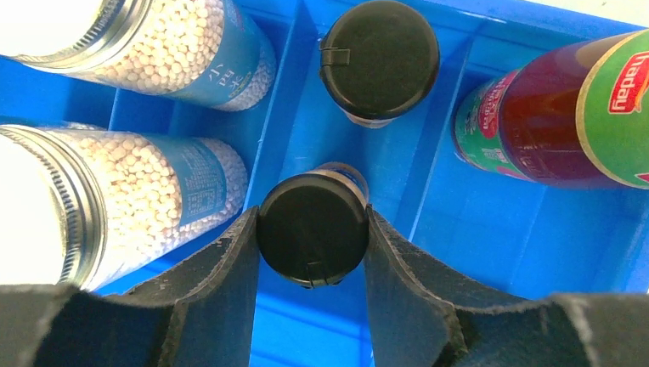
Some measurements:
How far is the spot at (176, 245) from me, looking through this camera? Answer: About 6.6 inches from the camera.
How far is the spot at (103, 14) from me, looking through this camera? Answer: About 3.5 inches from the camera.
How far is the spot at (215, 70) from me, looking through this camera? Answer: About 6.0 inches from the camera.
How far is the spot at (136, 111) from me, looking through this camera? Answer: About 8.1 inches from the camera.
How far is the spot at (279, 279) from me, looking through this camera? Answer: About 9.8 inches from the camera.
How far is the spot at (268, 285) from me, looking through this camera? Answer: About 9.8 inches from the camera.
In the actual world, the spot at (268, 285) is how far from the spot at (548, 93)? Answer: Somewhere around 7.8 inches.
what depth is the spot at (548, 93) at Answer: Somewhere near 4.5 inches.
